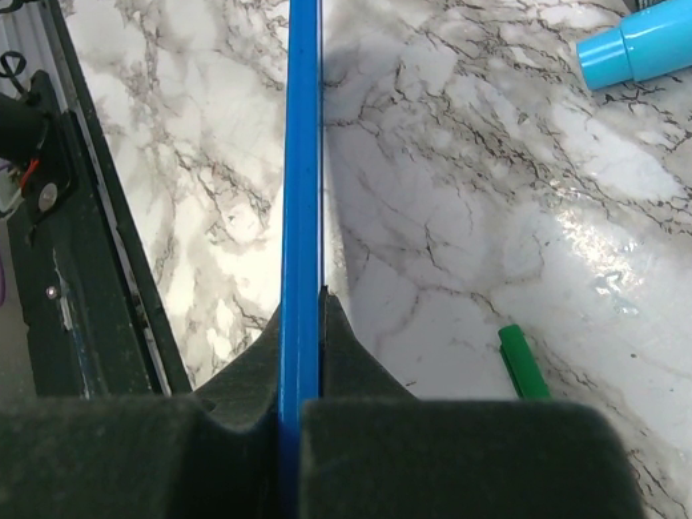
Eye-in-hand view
The surface at <652, 354> is at a depth of 23.1 cm.
Along the camera's viewing axis, the surface at <357, 258> is 31.7 cm out.
The depth of the surface at <378, 163> is 32.4 cm.
The surface at <363, 37> lies at roughly 35.4 cm from the camera.
Seen from the camera, the surface at <109, 517> lies at a depth of 3.0 cm.
